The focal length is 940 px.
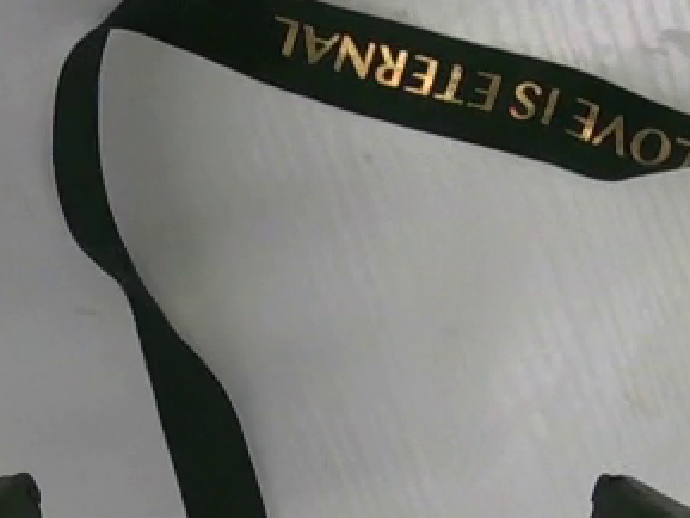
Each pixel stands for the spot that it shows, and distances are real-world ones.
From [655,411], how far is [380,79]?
0.399 feet

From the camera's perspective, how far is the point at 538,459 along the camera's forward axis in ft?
0.89

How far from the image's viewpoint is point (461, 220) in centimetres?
25.8

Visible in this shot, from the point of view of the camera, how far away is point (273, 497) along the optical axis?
276mm

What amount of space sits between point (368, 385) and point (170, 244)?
0.224 ft

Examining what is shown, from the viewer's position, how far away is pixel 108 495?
0.28 metres

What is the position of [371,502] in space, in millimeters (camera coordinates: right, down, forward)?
(8, 73, 276)

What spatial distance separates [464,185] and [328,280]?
0.04 m

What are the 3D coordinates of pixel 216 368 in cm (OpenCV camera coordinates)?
(-3.7, 3.2, 26.7)

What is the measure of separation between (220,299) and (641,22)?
0.13 metres

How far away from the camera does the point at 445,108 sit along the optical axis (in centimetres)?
25.1

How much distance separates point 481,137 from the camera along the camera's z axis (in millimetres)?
252

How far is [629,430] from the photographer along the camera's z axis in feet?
0.89

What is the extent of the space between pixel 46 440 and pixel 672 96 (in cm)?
19.9

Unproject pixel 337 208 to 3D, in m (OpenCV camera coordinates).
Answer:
(-0.002, -0.013, 0.257)

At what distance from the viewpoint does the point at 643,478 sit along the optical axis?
273 mm

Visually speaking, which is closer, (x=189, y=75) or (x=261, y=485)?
(x=189, y=75)

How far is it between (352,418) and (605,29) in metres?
0.12

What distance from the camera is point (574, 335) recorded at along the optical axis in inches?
10.39
